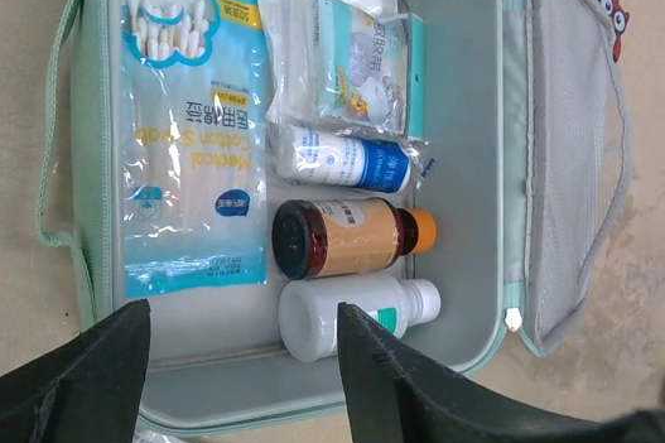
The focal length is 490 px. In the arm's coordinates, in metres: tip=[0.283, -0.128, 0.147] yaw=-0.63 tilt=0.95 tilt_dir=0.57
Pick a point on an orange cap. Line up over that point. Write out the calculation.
Orange cap: pixel (428, 230)
Spot straight below the gripper: (148, 282)
Gap right in the image ~ 0.169 m
Gap up in the image ~ 0.028 m
Image right, in the arm's axes = (cos(yaw), sin(yaw)) = (cos(-0.63), sin(-0.63)) = (0.808, -0.589)
Image up, in the arm's axes = (-sin(yaw), cos(yaw)) = (0.589, 0.808)
Move = gap right * image right + gap up * image up = 0.169 * (0.808, -0.589) + 0.028 * (0.589, 0.808) = (0.153, -0.077) m
New position = tip + move = (0.283, -0.128) + (0.153, -0.077) = (0.436, -0.205) m
Length of the move = sqrt(0.153**2 + (-0.077)**2) = 0.171 m
Lined up before moving (within 0.02 m)? 0.171 >= 0.02, so no
